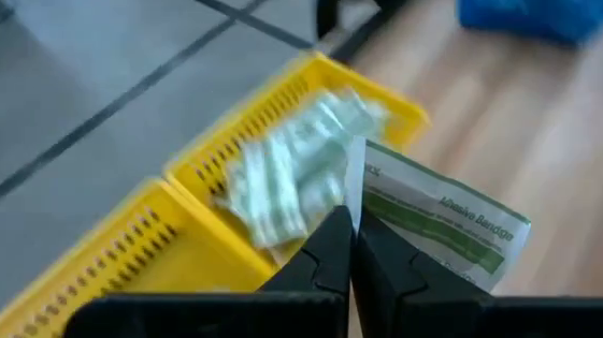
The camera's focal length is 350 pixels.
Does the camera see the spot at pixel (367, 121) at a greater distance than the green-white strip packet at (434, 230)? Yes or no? yes
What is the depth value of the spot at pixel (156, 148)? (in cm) Roughly 137.5 cm.
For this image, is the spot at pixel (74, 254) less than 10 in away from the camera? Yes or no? yes
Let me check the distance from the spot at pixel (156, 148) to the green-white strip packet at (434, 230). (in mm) Looks like 1399 mm.
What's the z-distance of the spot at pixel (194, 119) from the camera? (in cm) About 143.3 cm from the camera.
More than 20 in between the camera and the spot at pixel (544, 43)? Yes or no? no
